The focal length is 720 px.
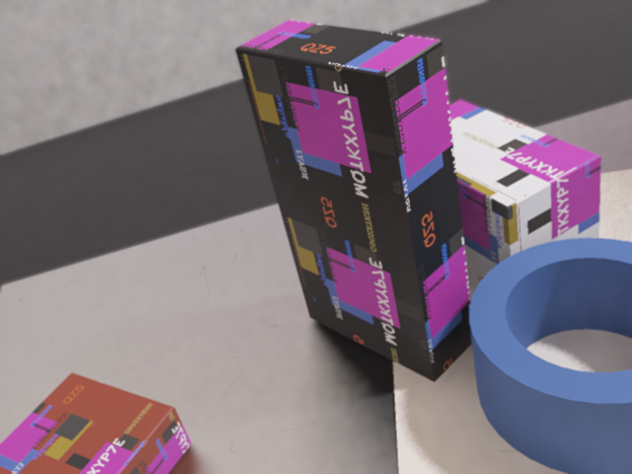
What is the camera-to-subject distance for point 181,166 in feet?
7.921

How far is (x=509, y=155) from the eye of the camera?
396 millimetres

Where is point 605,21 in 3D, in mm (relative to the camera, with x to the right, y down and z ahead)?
(1071, -797, 2670)

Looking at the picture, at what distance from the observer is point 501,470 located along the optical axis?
0.323 metres

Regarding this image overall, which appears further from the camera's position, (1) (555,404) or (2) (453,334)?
(2) (453,334)

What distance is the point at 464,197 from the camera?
38.8cm

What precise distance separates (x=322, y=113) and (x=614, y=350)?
0.629 feet

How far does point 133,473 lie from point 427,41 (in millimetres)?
235

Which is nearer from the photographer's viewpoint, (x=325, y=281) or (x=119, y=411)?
(x=119, y=411)

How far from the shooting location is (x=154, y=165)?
246.2cm

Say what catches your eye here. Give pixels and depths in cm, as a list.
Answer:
- box (366, 184): 32.1 cm

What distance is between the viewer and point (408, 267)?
333 mm

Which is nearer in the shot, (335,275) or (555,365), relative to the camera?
(555,365)

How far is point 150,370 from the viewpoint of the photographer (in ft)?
1.399

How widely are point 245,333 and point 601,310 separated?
7.93 inches

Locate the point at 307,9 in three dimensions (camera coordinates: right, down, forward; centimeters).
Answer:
(-3.4, -90.9, 288.6)

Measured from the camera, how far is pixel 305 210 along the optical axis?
37.0cm

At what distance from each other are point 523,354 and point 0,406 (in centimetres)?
30.4
